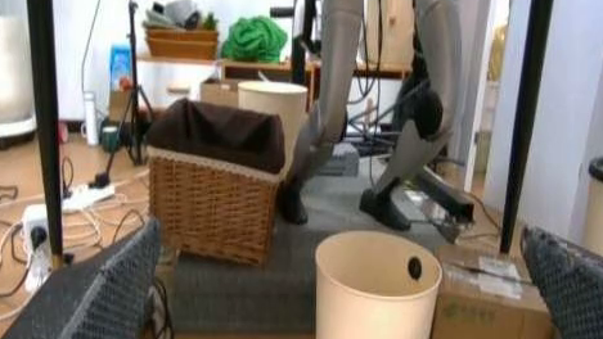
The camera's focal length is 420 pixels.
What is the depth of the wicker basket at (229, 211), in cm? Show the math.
Physical size ≈ 29.0 cm
Edge pixels: (150, 196), (273, 220)
Size in the image = √((273 − 150)² + (220 − 196)²) = 125 px
Distance = focal length × physical size / size in the image = 420 × 29.0 / 125 = 97.4 cm
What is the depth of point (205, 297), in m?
0.991
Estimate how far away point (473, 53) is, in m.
2.064
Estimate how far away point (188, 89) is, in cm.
228.3
